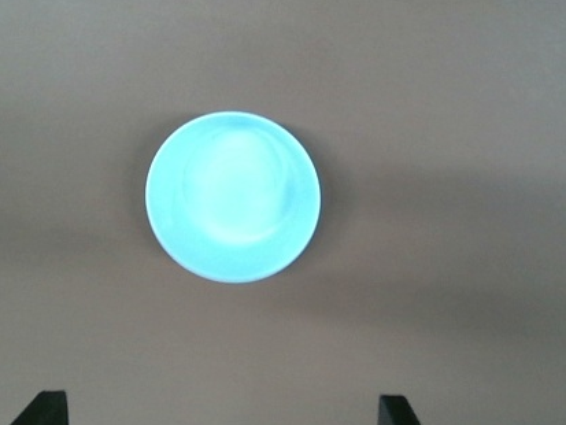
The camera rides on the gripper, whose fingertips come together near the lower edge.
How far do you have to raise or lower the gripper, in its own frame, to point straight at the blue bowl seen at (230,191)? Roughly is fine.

Up: 49 millimetres

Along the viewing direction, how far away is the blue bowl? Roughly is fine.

399 millimetres

